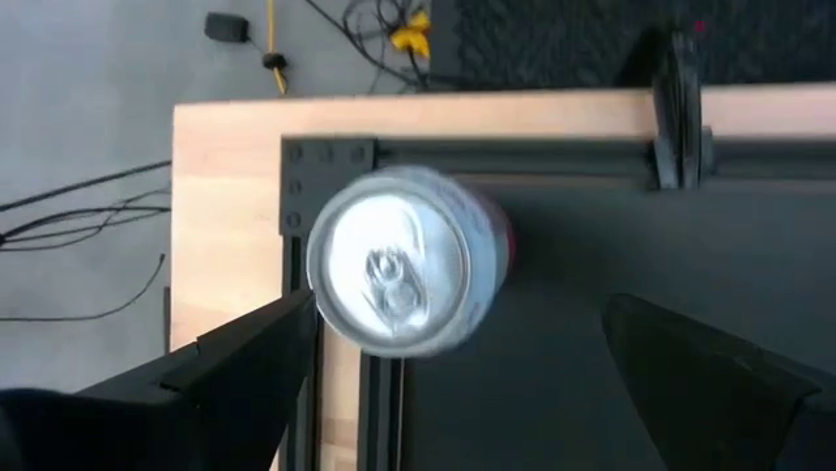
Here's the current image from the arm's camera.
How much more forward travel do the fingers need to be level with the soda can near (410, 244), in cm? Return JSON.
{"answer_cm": 2.5}

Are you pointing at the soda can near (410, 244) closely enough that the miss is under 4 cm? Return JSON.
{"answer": true}

